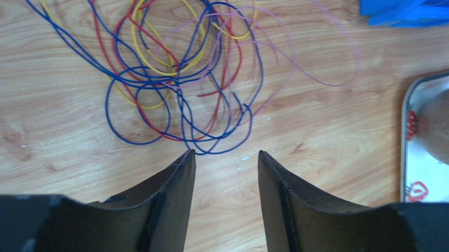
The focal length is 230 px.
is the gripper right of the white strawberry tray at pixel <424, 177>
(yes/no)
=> no
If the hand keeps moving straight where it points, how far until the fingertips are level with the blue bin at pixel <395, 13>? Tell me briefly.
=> Looks like 17.3 cm.
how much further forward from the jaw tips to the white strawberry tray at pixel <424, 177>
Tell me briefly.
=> 11.4 cm more.
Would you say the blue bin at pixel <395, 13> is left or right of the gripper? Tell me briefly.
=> Right for the blue bin at pixel <395, 13>.
